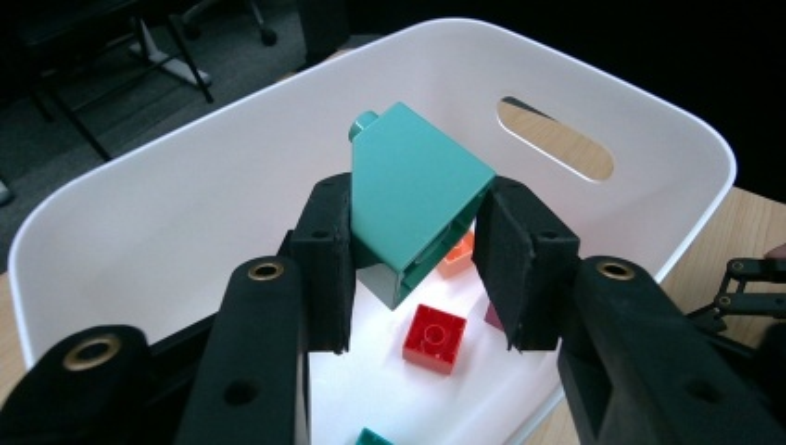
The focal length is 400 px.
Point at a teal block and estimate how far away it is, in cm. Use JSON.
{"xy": [418, 199], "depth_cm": 10.0}
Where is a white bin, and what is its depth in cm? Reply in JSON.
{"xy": [186, 214], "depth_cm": 20.7}
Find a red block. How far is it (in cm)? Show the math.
Position in the image: (432, 336)
Endpoints: (424, 368), (442, 312)
Span in the image = sqrt((442 - 424)^2 + (368 - 312)^2) = 59 px
Actual span: about 3.6 cm
Distance = focal length * actual span / span in the image = 400 * 3.6 / 59 = 24.4 cm
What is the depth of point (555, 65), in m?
0.22
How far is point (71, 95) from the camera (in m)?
1.63
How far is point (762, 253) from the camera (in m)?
0.31
